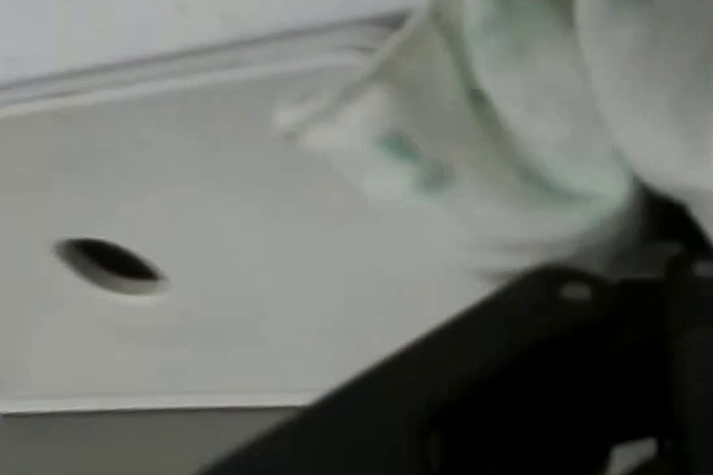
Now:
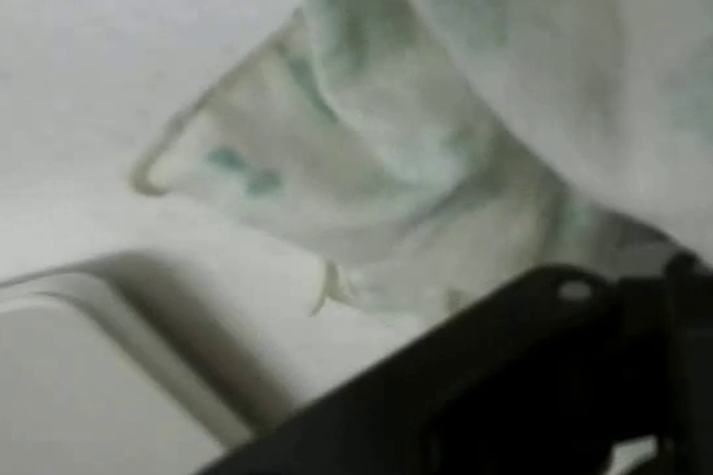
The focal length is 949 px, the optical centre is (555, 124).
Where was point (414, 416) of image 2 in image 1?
on the gripper
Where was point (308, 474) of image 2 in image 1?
on the gripper
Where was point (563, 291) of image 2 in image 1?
on the gripper
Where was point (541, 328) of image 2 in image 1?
on the gripper
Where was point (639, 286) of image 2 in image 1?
on the gripper
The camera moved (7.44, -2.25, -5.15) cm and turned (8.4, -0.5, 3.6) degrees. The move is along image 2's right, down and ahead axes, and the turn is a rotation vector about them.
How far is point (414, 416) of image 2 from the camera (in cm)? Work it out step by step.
Match in image 1: it moves with the camera, so can't triangulate
Estimated depth: about 9.6 cm
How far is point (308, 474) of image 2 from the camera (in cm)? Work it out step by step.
Match in image 1: it moves with the camera, so can't triangulate
Estimated depth: about 8.8 cm
